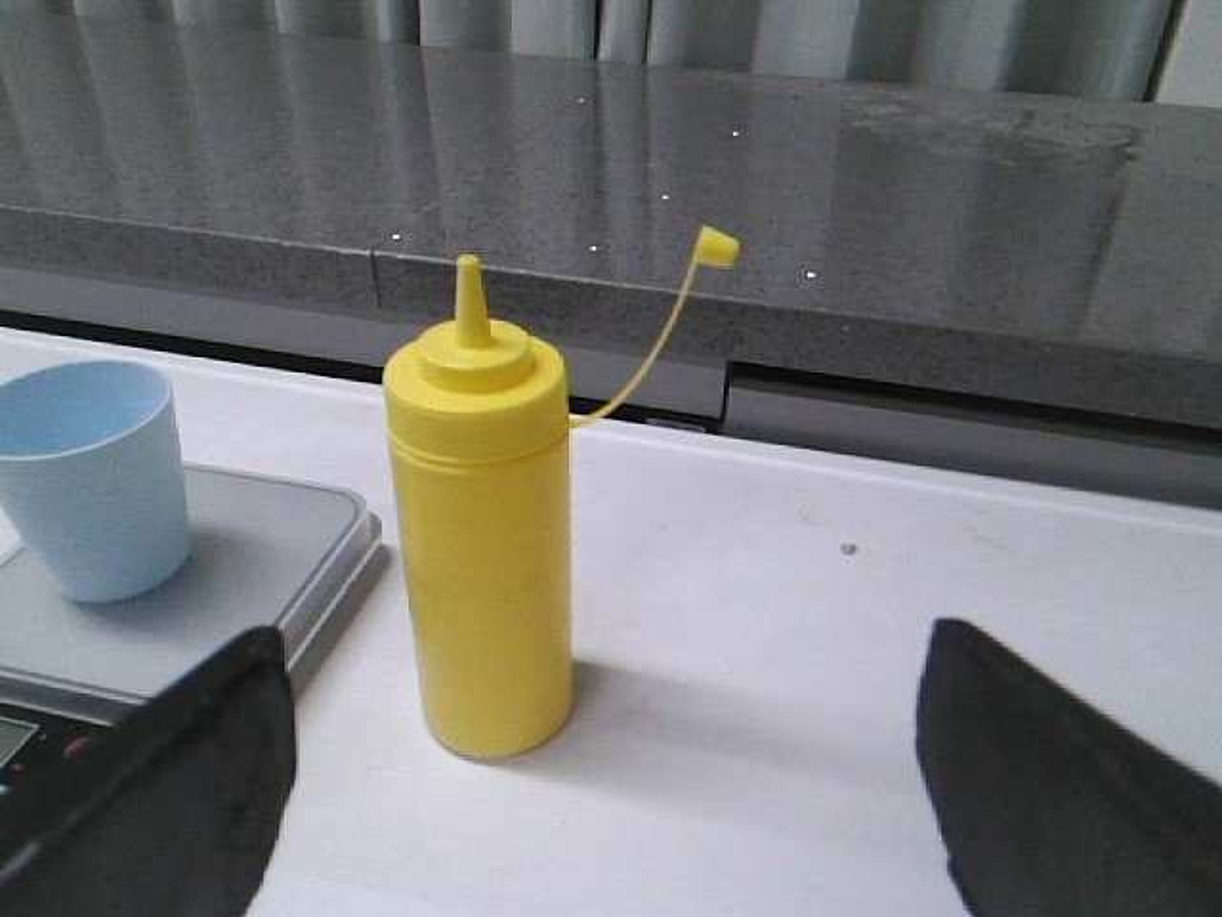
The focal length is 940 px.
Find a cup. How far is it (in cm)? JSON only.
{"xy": [90, 459], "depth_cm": 35.3}
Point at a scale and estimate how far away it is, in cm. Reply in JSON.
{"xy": [287, 553], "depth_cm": 43.0}
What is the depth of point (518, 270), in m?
0.57
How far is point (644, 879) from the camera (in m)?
0.34
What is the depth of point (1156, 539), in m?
0.51
